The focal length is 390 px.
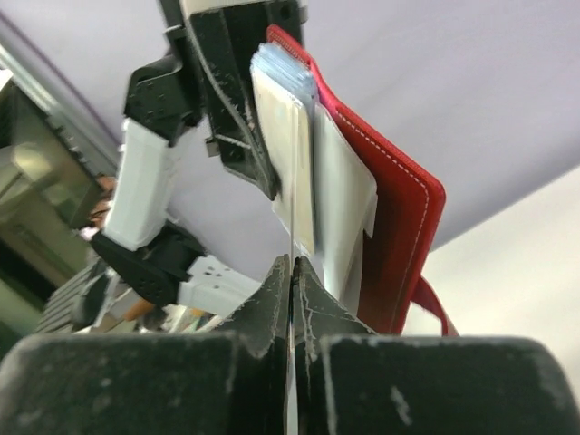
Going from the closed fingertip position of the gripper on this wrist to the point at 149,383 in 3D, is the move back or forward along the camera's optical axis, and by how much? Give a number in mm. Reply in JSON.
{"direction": "back", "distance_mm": 118}

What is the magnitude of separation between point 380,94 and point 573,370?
0.485 m

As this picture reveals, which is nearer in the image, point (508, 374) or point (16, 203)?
point (508, 374)

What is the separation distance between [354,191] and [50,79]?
2.578 ft

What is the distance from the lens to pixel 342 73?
67.1 centimetres

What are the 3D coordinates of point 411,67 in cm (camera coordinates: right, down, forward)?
(20.5, -25.2, 65.2)

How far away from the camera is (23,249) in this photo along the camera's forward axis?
4624mm

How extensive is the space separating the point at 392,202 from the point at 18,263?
5571 millimetres

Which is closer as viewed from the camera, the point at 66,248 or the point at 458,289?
the point at 458,289

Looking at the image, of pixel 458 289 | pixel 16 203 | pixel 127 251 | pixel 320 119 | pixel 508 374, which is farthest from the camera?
pixel 16 203

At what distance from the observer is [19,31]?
0.705m

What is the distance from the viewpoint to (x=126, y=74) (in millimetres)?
714

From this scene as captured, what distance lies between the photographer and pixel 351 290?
16.8 centimetres

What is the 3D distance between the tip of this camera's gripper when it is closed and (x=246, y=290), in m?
0.369

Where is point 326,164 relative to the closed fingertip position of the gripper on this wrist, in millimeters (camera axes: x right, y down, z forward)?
(14, -39, 11)

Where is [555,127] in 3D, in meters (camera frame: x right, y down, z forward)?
(0.459, -0.156, 0.663)

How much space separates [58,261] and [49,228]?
15.96 inches

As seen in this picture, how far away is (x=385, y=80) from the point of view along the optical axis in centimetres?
66.6

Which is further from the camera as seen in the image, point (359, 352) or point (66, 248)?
point (66, 248)

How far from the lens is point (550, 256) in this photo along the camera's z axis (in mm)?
546

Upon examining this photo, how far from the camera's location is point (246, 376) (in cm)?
4.2

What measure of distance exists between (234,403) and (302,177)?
0.143 metres

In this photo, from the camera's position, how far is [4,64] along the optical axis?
70.2cm

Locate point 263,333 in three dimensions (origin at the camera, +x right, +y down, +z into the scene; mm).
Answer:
(-5, 23, 77)

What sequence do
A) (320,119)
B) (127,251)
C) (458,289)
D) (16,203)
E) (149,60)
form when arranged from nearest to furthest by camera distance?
1. (320,119)
2. (127,251)
3. (458,289)
4. (149,60)
5. (16,203)

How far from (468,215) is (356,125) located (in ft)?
2.274

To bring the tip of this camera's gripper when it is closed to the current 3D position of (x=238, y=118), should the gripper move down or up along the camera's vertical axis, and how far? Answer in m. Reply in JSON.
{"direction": "up", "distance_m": 0.075}
